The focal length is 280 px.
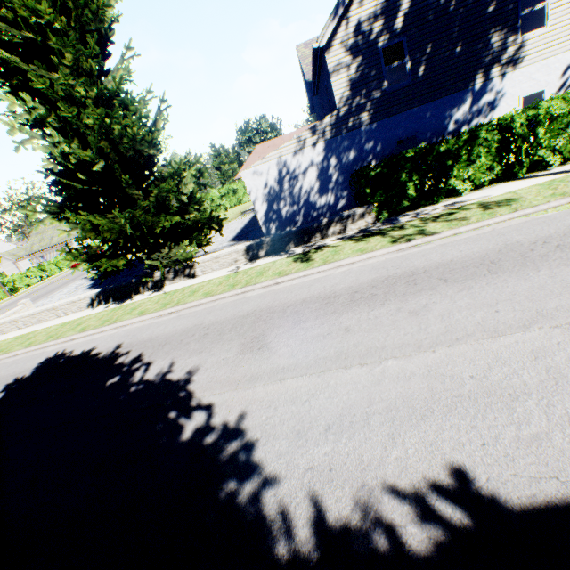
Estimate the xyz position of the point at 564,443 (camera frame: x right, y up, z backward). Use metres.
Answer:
(2.68, -1.53, -2.74)

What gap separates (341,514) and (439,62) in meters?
15.2

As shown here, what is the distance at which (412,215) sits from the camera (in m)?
10.2

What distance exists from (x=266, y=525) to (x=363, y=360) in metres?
2.57

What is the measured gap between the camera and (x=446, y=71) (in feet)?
38.0

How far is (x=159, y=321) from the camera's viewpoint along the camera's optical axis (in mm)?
9281

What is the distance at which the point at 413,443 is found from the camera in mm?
3195

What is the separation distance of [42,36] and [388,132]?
42.6 feet

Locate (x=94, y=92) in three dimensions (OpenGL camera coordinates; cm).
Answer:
(-645, 654, -967)

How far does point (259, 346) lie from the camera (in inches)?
236

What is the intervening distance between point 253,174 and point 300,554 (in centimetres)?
1375

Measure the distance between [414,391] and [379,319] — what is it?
1.86 meters

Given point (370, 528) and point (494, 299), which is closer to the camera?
point (370, 528)

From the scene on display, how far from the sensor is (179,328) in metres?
8.29

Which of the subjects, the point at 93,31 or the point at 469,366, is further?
the point at 93,31

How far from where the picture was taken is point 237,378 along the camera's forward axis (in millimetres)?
5293

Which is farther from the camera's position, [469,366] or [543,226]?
[543,226]

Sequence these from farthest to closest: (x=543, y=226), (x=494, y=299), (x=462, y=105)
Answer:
(x=462, y=105), (x=543, y=226), (x=494, y=299)

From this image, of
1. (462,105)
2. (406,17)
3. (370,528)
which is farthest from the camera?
(462,105)

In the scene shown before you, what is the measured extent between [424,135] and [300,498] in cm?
1430

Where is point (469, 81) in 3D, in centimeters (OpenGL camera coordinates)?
(755, 831, -1164)

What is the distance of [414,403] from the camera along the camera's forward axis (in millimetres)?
3637

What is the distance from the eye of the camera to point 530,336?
13.1 ft
